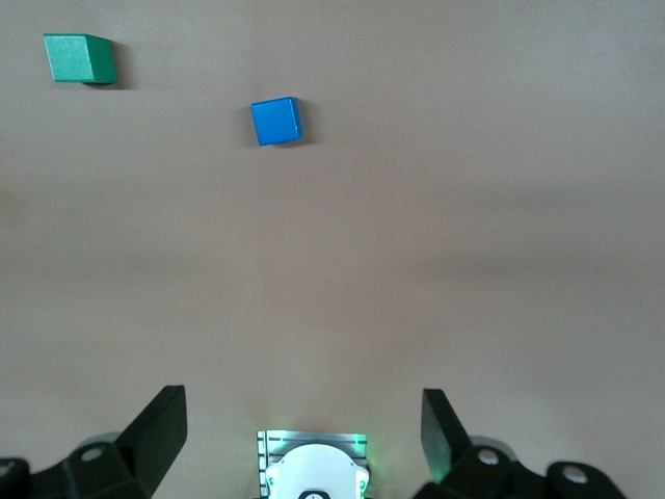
Please state how far the small solid blue cube at <275, 116> has to travel left/right, up/down and forward/back, in directions relative to the camera, to get to the green cube at <79, 57>.
[A] right by 0.221 meters, then up by 0.061 meters, then back by 0.022 meters
[B] right by 0.221 meters, then down by 0.061 meters, then back by 0.022 meters
[C] left by 0.221 meters, then down by 0.061 meters, then back by 0.022 meters
[D] left by 0.221 meters, then up by 0.061 meters, then back by 0.022 meters
D
Is the width of the small solid blue cube at <275, 116> shorter than 0.1 meters?
[A] Yes
[B] No
A
